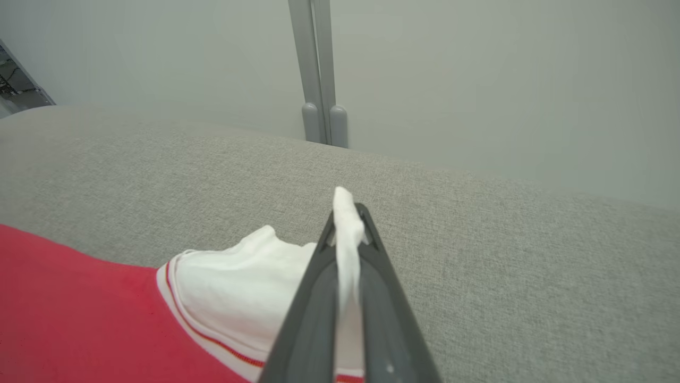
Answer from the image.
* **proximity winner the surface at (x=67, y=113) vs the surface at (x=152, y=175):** surface at (x=152, y=175)
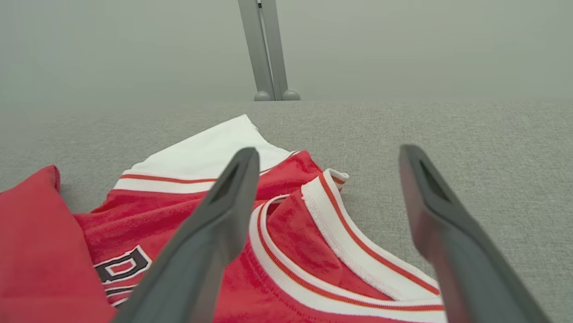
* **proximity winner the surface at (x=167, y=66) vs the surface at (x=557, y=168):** surface at (x=557, y=168)
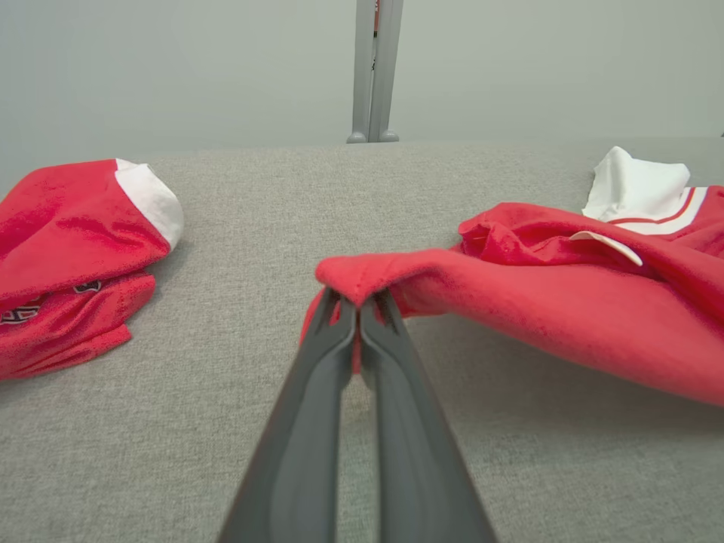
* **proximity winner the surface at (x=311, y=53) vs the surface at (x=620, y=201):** surface at (x=620, y=201)
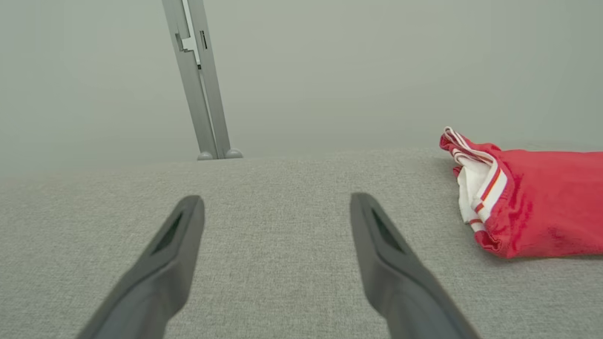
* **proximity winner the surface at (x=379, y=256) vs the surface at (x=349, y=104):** surface at (x=379, y=256)
